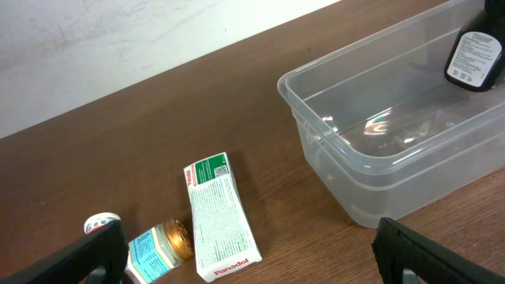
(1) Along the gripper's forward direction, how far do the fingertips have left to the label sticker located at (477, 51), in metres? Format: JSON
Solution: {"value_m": 0.139}
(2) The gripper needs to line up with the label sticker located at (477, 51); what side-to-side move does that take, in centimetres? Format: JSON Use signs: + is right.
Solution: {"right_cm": 17.6}
